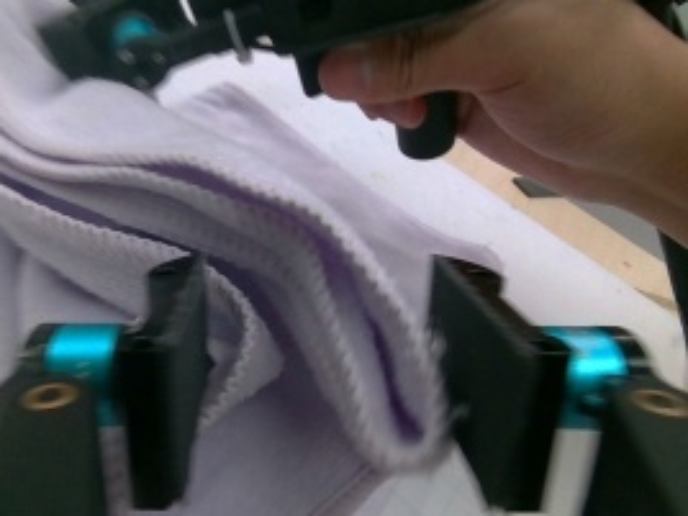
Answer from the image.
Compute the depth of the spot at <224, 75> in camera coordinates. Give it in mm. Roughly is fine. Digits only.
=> 360
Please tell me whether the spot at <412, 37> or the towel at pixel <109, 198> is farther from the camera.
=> spot at <412, 37>
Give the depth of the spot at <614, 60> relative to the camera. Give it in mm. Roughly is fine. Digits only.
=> 170
